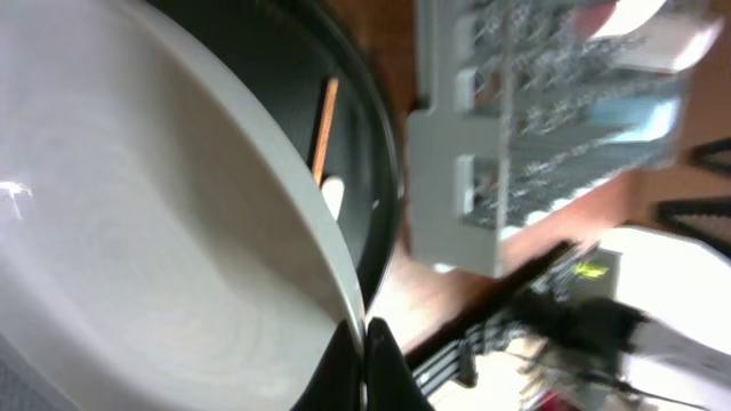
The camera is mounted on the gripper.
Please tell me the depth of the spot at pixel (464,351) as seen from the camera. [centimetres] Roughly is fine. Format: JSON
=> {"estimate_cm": 48}
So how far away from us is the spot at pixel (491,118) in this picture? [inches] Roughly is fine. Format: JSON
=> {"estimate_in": 12}
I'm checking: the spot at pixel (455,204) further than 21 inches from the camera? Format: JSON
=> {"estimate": false}
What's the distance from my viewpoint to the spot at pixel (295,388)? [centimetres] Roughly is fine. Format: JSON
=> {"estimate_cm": 13}
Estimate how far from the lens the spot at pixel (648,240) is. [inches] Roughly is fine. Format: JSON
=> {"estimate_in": 34}
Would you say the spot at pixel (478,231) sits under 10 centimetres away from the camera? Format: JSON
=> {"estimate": false}
